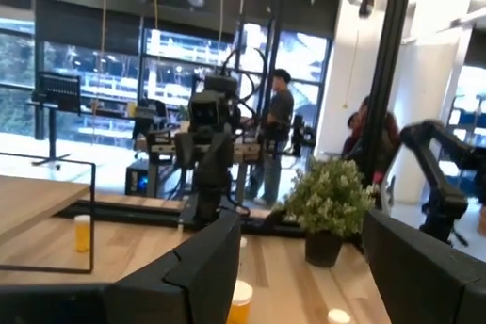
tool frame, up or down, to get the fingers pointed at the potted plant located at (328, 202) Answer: down
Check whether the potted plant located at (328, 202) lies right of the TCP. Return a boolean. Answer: True
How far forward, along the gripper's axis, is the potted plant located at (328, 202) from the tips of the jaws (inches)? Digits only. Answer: 15
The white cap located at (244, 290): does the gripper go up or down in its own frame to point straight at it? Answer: down
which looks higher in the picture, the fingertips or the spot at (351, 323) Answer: The fingertips
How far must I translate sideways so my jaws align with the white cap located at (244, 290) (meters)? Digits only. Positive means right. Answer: -0.05
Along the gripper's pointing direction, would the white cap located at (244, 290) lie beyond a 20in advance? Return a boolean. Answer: False
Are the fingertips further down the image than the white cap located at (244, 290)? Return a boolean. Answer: False
